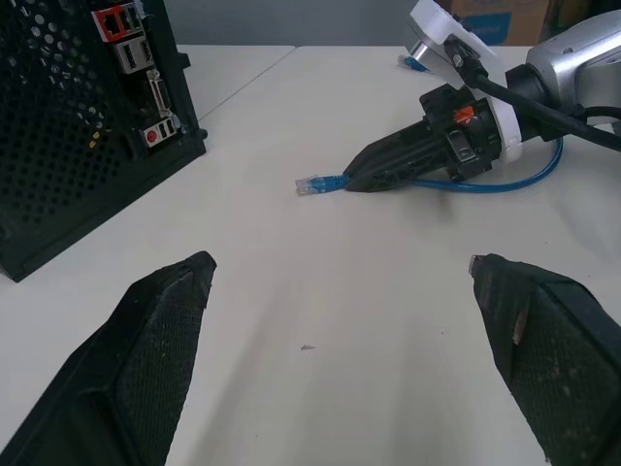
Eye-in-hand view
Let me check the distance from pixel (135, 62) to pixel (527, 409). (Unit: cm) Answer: Approx. 30.9 centimetres
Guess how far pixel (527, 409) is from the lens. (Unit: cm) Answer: Approx. 7.6 centimetres
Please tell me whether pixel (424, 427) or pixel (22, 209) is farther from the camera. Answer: Pixel (22, 209)
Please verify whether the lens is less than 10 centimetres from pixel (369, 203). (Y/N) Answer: N
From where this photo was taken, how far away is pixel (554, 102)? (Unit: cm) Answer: Approx. 22.5 centimetres
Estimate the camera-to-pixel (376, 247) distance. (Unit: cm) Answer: Approx. 23.6 centimetres
